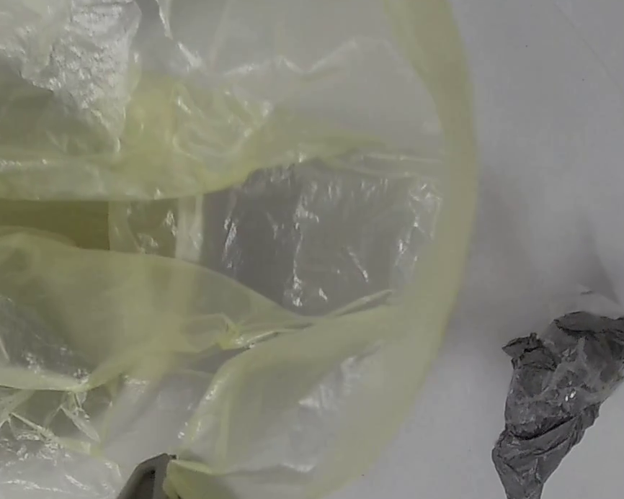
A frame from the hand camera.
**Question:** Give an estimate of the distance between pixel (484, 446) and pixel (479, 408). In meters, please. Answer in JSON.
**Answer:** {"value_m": 0.04}

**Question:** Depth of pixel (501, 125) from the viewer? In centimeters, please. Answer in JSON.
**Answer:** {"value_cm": 38}

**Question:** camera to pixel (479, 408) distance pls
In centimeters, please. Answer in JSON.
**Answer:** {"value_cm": 34}

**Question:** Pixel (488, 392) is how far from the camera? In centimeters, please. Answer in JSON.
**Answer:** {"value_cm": 34}

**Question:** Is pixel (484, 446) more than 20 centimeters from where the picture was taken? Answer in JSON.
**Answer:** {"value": true}

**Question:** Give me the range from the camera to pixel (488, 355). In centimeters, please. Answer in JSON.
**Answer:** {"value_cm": 35}

